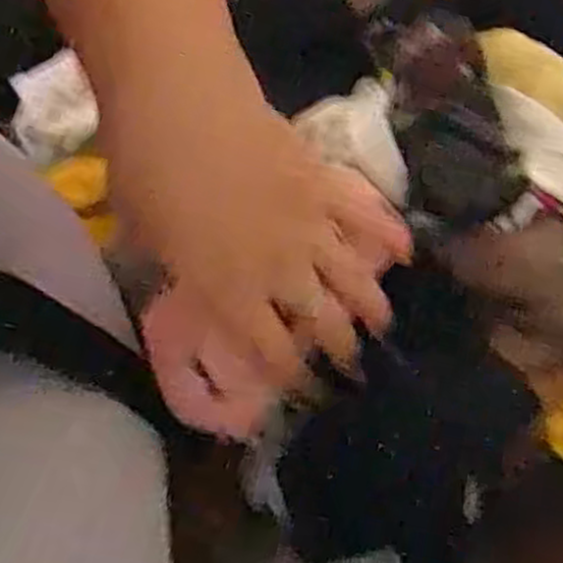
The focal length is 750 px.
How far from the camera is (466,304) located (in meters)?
0.367

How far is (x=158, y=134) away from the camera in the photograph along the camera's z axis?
0.269m

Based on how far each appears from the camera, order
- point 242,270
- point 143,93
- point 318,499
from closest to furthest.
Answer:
point 143,93 < point 242,270 < point 318,499

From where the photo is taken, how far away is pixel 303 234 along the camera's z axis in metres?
0.298

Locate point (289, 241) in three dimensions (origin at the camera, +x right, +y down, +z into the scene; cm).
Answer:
(0.3, -1.6, 29.7)

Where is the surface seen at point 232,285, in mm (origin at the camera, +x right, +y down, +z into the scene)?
(-17, 0, 298)

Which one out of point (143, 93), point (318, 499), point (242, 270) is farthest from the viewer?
point (318, 499)

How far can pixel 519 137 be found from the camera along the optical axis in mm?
387

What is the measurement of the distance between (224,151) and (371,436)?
0.529 ft

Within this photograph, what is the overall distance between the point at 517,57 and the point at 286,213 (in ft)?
0.647

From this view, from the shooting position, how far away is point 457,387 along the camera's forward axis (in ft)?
1.208

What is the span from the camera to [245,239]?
29.1 centimetres

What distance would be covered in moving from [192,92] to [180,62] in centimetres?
1.1

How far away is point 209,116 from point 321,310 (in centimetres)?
9.3

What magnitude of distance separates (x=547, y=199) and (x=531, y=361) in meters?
0.082

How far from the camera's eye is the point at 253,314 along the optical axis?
1.008ft

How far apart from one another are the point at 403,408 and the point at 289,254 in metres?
0.113

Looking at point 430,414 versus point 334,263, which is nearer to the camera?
point 334,263

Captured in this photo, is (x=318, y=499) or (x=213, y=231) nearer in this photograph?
(x=213, y=231)

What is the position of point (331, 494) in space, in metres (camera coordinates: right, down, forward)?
(0.025, 0.094, 0.363)

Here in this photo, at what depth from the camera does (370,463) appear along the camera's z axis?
14.34 inches

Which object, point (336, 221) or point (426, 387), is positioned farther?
point (426, 387)

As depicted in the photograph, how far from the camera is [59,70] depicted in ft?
1.515
